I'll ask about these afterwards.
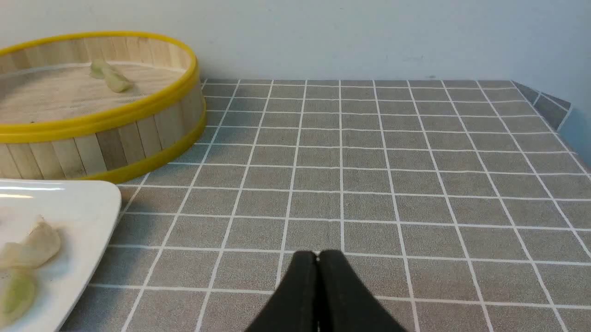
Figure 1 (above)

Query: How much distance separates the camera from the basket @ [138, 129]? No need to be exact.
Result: 390 mm
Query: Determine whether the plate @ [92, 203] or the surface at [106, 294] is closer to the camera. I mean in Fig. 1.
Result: the surface at [106, 294]
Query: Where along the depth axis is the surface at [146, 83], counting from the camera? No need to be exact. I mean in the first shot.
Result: 530 mm
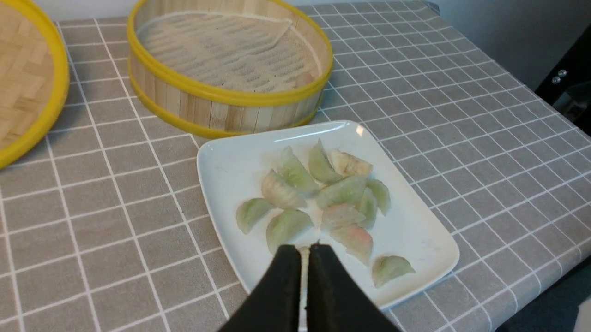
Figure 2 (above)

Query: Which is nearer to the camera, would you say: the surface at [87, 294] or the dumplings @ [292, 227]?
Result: the surface at [87, 294]
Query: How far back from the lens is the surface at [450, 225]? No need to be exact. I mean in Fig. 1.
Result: 343 mm
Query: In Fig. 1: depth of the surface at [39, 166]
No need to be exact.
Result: 359 mm
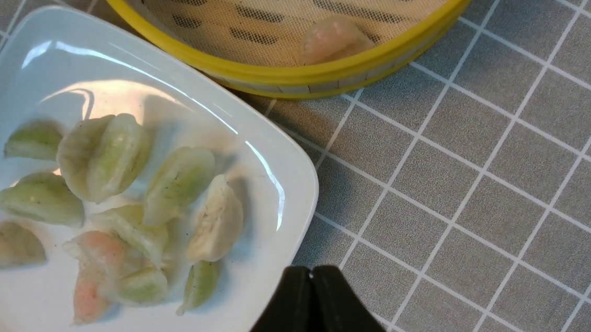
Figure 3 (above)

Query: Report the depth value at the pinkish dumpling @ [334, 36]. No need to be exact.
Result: 288 mm
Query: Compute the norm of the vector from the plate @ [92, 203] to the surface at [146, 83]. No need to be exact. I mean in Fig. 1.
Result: 227 mm
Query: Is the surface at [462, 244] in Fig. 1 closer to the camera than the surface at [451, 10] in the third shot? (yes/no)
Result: no
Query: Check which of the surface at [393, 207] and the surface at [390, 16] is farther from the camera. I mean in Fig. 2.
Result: the surface at [390, 16]
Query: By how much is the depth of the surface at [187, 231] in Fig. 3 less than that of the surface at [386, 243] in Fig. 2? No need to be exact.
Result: 120 mm
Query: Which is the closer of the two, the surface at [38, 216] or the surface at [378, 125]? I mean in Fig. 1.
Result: the surface at [38, 216]
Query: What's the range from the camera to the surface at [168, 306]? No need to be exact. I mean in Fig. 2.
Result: 353 mm
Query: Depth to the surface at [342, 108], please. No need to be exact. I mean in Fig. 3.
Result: 330 mm
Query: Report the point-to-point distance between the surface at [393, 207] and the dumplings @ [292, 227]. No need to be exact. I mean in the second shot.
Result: 142 mm
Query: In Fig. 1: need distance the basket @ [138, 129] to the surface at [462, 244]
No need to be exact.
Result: 299 mm
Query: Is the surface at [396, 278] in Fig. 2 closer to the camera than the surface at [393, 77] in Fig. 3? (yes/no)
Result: no
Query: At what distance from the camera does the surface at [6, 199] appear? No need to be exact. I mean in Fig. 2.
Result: 382 mm
